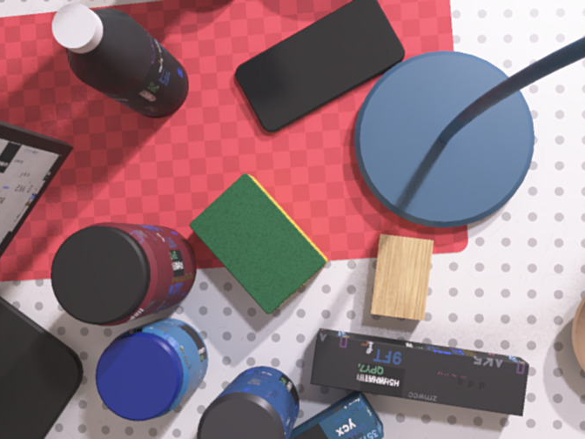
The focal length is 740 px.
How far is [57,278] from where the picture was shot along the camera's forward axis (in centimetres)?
52.8

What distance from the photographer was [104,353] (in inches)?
22.78

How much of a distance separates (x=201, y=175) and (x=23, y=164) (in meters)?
0.20

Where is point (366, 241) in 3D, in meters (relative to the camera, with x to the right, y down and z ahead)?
(0.065, 0.020, 0.655)

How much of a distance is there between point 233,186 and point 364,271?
5.43 inches

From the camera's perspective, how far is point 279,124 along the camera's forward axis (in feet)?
2.16

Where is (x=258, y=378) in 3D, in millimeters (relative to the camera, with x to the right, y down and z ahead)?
(-27, 129, 600)

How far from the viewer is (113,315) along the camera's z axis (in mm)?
523

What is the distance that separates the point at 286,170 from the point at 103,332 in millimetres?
225

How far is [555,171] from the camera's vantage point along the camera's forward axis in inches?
25.21

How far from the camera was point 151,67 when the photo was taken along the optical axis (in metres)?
0.56

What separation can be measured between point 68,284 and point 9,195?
7.4 cm

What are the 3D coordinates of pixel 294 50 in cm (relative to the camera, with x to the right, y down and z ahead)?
(0.2, -15.1, 65.8)

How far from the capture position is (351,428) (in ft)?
1.99

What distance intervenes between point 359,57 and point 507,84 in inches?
9.55

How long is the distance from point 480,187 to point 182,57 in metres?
0.29

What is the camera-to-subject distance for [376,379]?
61.4 centimetres

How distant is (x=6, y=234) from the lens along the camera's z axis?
0.55m
